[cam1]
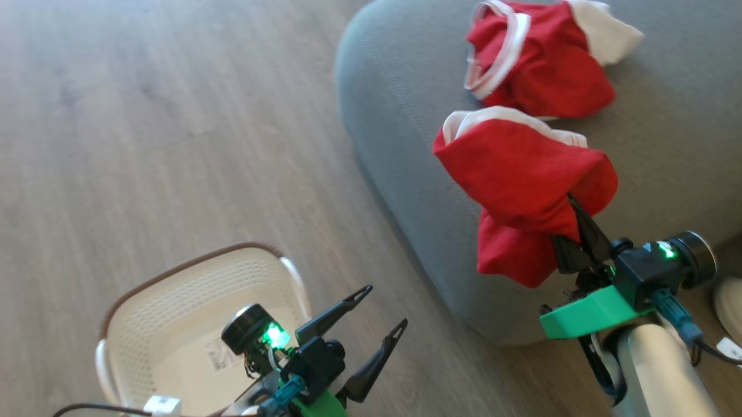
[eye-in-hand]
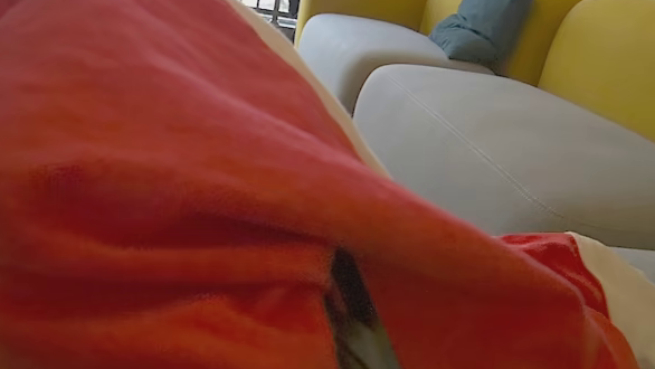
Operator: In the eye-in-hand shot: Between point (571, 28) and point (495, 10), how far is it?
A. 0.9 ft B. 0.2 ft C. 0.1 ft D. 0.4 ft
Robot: A
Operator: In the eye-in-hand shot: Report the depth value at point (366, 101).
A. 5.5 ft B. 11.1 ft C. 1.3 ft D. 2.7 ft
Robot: A
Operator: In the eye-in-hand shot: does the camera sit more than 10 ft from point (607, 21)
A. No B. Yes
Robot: A
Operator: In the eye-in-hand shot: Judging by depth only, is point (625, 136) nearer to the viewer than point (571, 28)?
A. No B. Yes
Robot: B
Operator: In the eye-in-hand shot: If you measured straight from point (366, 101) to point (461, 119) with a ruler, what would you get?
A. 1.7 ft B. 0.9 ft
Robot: A
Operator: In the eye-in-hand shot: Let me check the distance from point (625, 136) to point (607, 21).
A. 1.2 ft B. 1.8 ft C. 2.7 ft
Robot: B
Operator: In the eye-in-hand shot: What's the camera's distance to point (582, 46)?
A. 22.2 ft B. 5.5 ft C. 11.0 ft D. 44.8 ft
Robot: B
